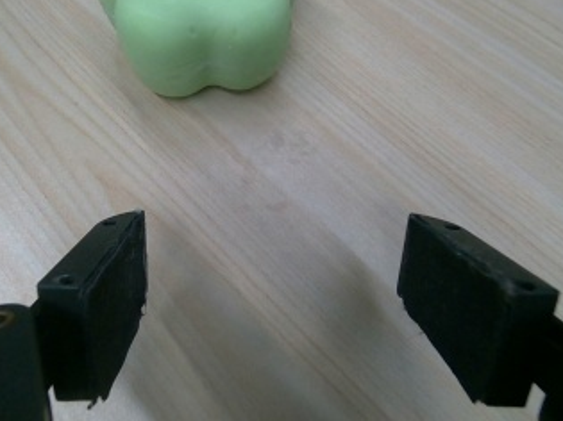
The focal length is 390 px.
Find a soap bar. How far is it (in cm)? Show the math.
Pixel: (202, 40)
Opposite edges: (120, 44), (286, 44)
Apparent size = 286 - 120 = 166 px
Physical size: about 4.8 cm
Distance from the camera = focal length * physical size / apparent size = 390 * 4.8 / 166 = 11.3 cm
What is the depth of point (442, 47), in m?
0.142
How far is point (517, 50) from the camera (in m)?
0.139
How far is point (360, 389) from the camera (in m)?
0.108
